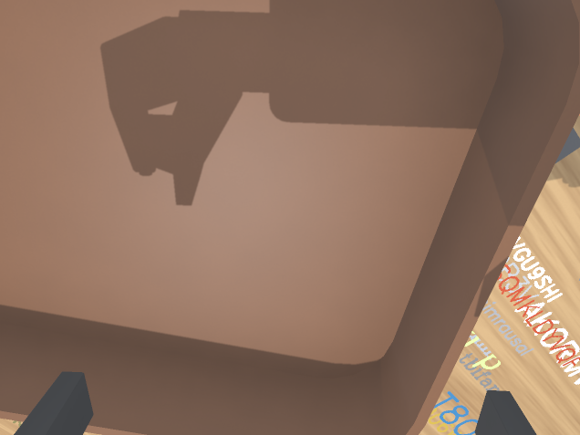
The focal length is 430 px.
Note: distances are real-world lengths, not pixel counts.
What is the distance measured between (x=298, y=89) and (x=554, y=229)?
0.399 ft

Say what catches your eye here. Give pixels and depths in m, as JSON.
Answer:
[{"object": "tray", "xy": [264, 201], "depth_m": 0.177}]

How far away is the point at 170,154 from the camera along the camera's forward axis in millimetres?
169

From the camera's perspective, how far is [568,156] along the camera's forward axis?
0.549ft

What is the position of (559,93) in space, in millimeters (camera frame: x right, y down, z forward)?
(72, -33, 115)

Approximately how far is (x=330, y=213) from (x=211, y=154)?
0.054 metres

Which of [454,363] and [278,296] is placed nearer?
[454,363]

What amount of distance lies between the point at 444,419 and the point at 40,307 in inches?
8.44

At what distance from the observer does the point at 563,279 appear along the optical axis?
0.192 metres

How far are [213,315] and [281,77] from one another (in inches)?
4.44

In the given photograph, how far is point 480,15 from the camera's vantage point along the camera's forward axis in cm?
14.4

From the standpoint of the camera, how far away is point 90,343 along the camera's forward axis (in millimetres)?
210

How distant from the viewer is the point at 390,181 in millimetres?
171

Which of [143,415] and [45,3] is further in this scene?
[143,415]

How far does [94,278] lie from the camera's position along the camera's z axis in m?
0.197

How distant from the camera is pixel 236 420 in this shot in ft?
0.617

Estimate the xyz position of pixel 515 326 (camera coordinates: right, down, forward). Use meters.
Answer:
(0.107, 0.052, 0.204)

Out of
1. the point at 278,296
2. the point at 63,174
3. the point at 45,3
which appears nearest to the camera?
the point at 45,3
